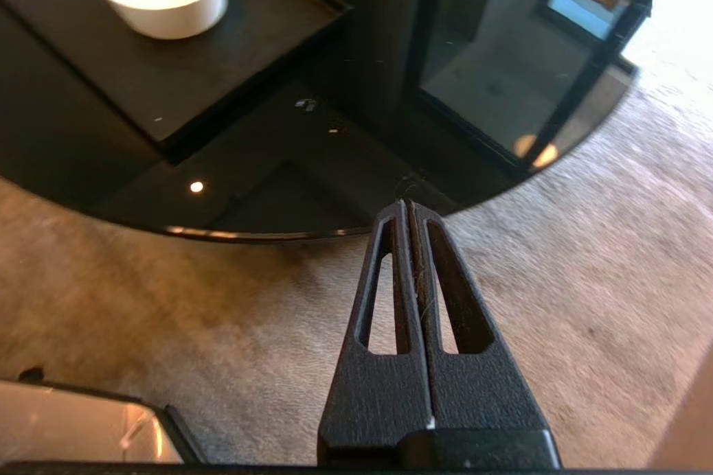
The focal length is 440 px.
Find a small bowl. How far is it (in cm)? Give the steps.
Location: (171, 12)
Endpoints: (115, 11), (224, 11)
Apparent span = 224 - 115 = 109 px
Actual span: about 10.1 cm
Depth = focal length * actual span / apparent span = 440 * 10.1 / 109 = 40.8 cm
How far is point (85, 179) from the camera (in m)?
0.382
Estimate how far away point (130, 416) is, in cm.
48.7
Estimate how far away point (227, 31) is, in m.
0.458
